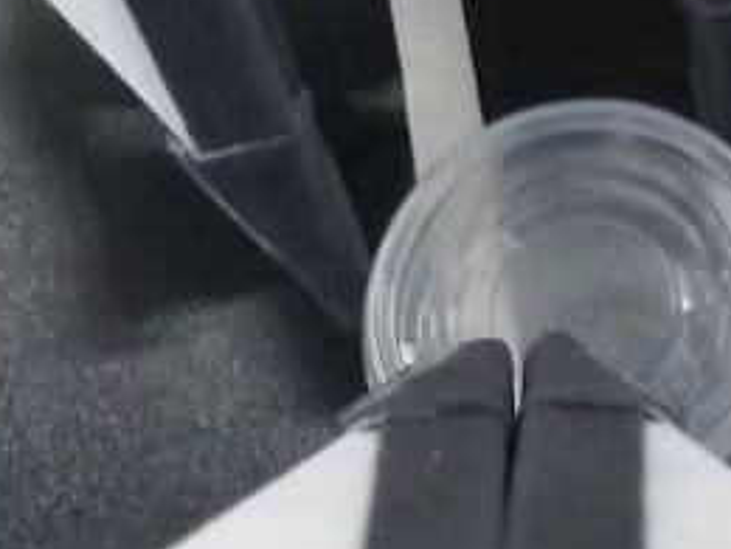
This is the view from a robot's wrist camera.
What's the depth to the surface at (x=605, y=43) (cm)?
It's about 23.0 cm away.
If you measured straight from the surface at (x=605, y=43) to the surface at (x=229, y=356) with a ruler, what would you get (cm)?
Just about 6.2 cm.
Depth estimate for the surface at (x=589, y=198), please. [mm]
Estimated at 171 mm.
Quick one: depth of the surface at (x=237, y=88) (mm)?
The depth is 174 mm.
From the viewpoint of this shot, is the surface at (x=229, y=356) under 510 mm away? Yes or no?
yes
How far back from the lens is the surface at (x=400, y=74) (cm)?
The surface at (x=400, y=74) sits about 23.5 cm away.
